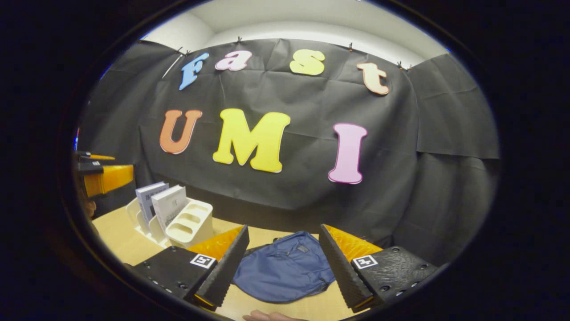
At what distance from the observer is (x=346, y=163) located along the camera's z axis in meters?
0.641

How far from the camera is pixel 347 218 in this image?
0.666 metres

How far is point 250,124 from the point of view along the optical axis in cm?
67.7

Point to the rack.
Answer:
(189, 227)

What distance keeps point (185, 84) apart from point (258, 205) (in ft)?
3.235

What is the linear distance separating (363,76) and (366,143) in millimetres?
459

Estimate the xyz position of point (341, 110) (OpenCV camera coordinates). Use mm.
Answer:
(288, -352, 616)

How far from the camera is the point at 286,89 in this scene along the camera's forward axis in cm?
63.1

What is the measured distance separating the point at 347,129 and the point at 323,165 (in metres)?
0.226

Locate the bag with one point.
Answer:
[285, 267]

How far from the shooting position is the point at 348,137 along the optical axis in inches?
24.67

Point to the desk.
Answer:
(116, 240)

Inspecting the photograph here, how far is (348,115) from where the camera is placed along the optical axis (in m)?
0.614

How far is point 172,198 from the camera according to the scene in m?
0.397

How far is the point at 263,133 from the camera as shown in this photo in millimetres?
672

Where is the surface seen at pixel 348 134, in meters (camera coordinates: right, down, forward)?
(0.313, -0.212, 0.625)

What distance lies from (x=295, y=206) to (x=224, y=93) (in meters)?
0.793
